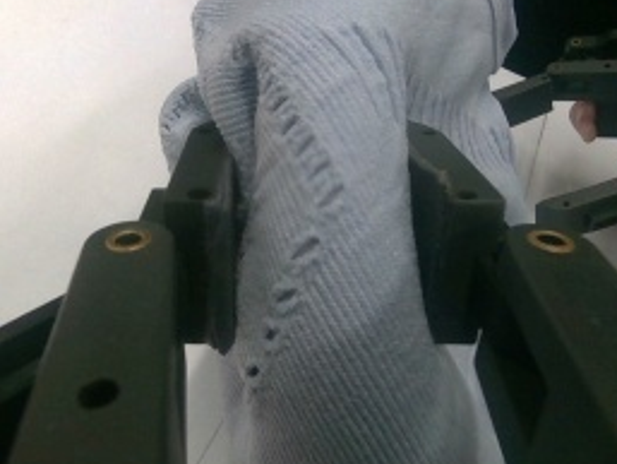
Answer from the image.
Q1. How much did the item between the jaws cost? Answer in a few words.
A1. Can't tell from the photo

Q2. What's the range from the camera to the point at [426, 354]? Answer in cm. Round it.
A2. ~9 cm.

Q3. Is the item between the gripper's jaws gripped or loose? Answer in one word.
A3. Gripped

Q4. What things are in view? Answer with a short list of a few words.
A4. Pale ribbed fabric, black gripper parts, fingertip, white surface

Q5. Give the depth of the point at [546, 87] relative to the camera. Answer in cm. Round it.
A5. ~28 cm.

